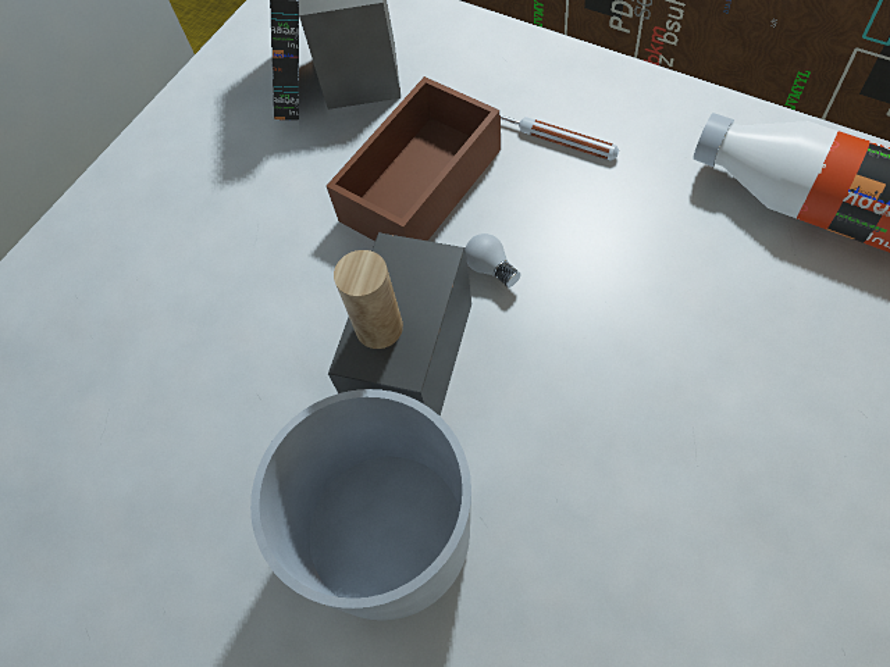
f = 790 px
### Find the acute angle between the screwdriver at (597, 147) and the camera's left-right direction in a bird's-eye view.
Approx. 27°.

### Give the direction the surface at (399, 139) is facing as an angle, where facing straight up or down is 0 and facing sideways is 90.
Approx. 89°.

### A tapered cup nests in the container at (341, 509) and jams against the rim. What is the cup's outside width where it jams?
Approx. 9.2 centimetres.

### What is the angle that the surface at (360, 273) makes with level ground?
Approx. 0°.

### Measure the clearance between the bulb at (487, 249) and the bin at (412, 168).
Approx. 2.9 centimetres.

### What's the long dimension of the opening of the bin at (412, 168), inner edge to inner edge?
Approx. 9.7 centimetres.

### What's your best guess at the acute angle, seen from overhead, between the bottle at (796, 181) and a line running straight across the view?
Approx. 30°.

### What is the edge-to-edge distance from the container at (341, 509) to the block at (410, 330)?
Approx. 0.8 centimetres.

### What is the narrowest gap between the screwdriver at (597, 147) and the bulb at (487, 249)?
Approx. 9.1 centimetres.

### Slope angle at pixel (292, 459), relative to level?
Approx. 86°.

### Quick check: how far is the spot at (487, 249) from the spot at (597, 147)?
Approx. 11.2 centimetres.

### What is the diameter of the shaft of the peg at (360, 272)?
Approx. 2.5 centimetres.

